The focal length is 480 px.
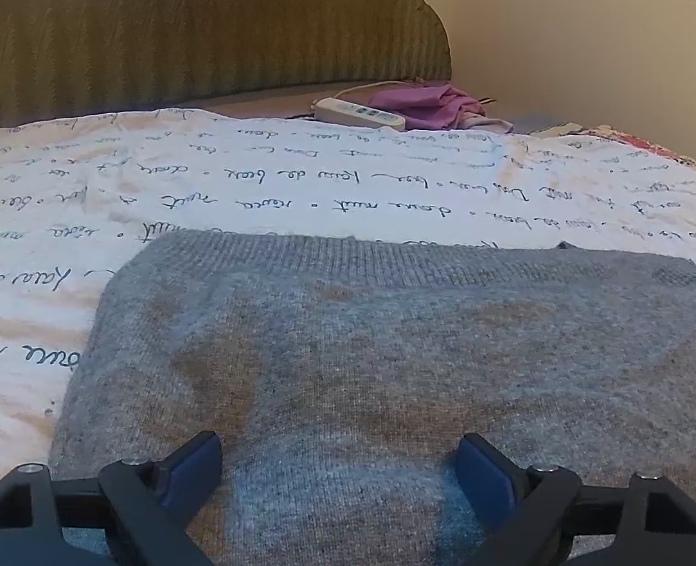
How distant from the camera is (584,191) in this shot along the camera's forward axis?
482 mm

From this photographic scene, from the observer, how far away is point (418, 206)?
1.231ft

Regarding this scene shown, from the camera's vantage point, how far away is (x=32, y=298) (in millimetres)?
215

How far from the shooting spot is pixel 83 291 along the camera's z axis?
0.226 m

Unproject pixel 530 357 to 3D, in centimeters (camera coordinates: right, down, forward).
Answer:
(7.5, 2.9, 18.5)

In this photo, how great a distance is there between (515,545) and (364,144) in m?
0.489

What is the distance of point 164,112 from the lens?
0.549 meters

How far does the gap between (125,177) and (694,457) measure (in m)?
0.436

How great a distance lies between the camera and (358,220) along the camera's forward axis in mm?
341

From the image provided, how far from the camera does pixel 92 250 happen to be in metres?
0.265

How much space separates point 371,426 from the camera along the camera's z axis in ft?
0.484

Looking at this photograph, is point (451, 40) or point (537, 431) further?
point (451, 40)

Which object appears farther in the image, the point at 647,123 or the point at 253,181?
the point at 647,123

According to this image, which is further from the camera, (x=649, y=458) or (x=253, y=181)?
(x=253, y=181)

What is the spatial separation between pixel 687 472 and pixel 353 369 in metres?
0.140

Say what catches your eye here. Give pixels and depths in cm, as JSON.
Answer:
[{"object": "green padded headboard", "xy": [151, 28], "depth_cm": 84.5}, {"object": "grey knitted sweater", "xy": [409, 363], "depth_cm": 17.4}]

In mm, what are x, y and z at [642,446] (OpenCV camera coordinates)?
(113, 59, 150)

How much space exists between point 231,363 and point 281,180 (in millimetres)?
265
